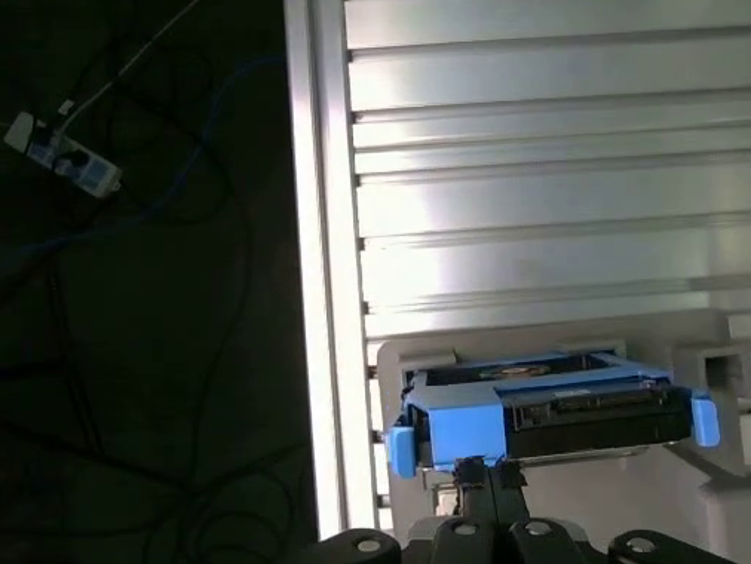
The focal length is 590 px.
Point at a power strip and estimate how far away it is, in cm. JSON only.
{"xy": [94, 174], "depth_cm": 116.4}
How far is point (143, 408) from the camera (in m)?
1.16
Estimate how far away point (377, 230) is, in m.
0.37
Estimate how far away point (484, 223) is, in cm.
36.7
